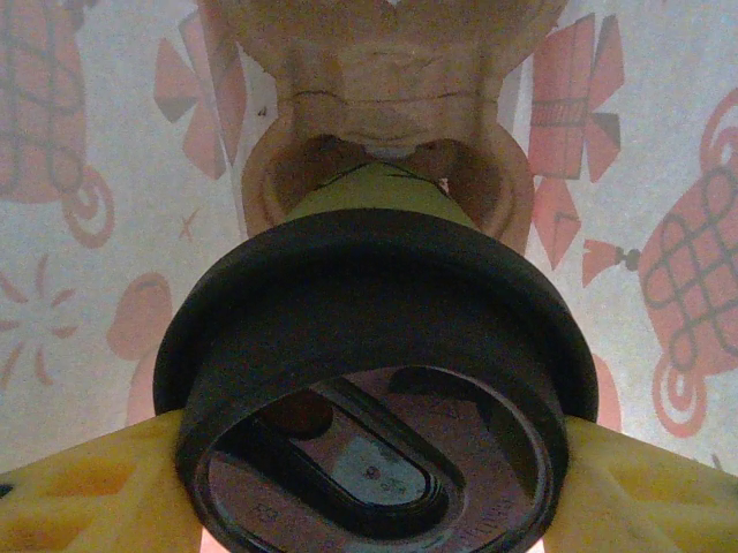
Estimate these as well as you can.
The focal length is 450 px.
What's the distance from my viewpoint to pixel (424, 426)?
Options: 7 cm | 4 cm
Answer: 7 cm
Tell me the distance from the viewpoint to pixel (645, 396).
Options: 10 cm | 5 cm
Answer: 10 cm
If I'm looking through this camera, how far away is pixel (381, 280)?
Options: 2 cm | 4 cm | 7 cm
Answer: 7 cm
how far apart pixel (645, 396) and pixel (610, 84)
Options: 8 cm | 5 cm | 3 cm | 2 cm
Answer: 8 cm
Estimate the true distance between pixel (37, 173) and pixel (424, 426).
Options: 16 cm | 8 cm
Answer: 8 cm
